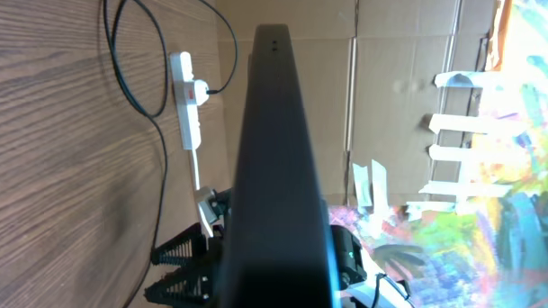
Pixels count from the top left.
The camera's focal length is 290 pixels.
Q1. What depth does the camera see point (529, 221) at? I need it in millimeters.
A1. 1109 millimeters.

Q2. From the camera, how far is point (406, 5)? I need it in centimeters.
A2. 88.9 centimeters.

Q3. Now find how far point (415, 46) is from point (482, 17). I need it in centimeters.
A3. 20.9 centimeters.

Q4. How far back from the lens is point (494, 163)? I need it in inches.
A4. 40.8 inches.

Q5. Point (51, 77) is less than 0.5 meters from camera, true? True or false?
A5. True.

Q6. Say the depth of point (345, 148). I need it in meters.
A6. 1.050 meters.

